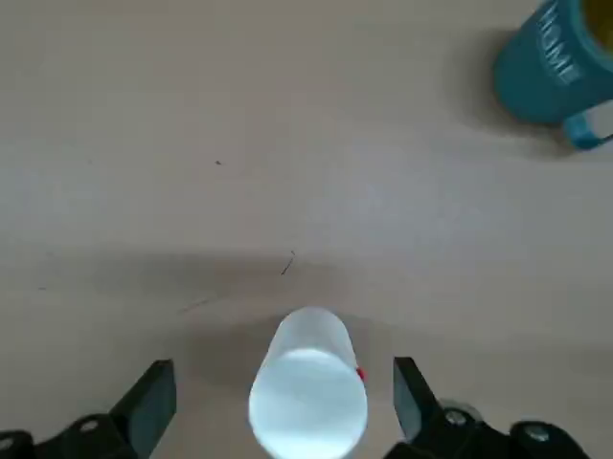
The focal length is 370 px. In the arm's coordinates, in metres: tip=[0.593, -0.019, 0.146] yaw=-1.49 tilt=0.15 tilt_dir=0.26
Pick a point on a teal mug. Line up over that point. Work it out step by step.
Teal mug: pixel (554, 67)
Going straight down, the gripper lands at: (291, 344)
Offset right in the picture: about 0.155 m
Offset up in the picture: about 0.154 m
Picture right, in the arm's axes = (cos(yaw), sin(yaw)) = (cos(-1.49), sin(-1.49)) = (0.081, -0.997)
Picture up, in the arm's axes = (-sin(yaw), cos(yaw)) = (0.997, 0.081)
Move = offset right * picture right + offset up * picture up = 0.155 * (0.081, -0.997) + 0.154 * (0.997, 0.081) = (0.166, -0.142) m
Target = tip + move = (0.593, -0.019) + (0.166, -0.142) = (0.759, -0.161) m
Length of the move = sqrt(0.166^2 + (-0.142)^2) = 0.218 m
Already lined up (within 0.02 m)? 0.218 >= 0.02, so no
